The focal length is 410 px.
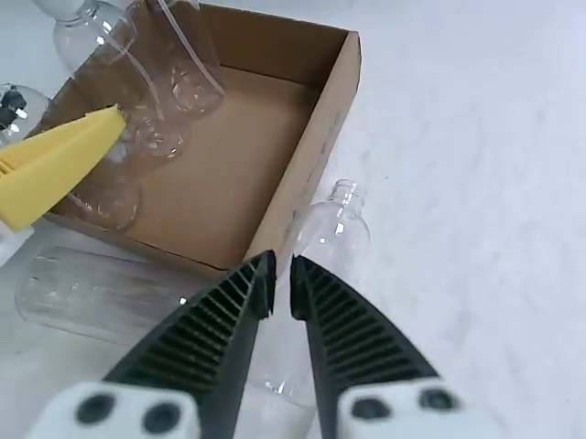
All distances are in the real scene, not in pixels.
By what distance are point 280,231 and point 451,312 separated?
0.320 feet

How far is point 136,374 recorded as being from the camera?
0.276 feet

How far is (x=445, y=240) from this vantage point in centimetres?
23.0

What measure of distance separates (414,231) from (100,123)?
17.0cm

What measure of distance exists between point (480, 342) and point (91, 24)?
24.2 cm

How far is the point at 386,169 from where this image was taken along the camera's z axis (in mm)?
254

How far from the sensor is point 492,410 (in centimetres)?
19.0

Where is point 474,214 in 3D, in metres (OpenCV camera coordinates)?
(0.098, -0.003, 0.236)

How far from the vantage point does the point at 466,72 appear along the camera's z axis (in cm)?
28.3

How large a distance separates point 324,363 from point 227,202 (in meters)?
0.173

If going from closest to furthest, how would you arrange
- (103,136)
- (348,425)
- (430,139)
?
(348,425) < (103,136) < (430,139)

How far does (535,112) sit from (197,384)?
0.885 ft

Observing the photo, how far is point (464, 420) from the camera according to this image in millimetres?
74

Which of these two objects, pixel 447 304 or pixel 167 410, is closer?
pixel 167 410

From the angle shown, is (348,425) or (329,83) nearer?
(348,425)

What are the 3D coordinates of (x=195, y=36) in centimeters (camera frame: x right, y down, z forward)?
(-6.6, -11.4, 25.6)

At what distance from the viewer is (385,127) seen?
0.269 m

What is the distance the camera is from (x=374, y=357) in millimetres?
93

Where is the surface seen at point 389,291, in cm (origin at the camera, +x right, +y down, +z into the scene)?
(4.7, 3.8, 22.1)

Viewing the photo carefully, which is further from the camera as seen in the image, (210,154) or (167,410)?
(210,154)

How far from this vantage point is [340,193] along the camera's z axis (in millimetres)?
249

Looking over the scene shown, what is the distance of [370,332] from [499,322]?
13.7 centimetres

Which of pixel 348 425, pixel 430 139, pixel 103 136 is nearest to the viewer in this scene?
pixel 348 425
